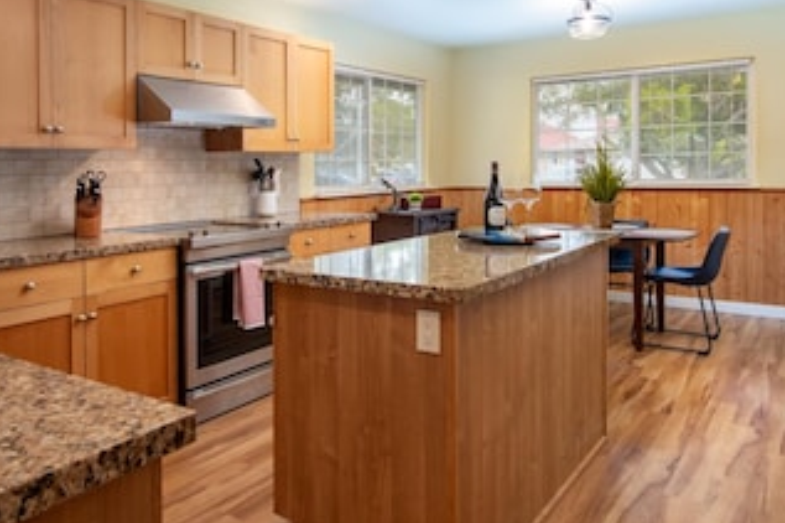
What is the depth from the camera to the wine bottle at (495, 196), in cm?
278.9
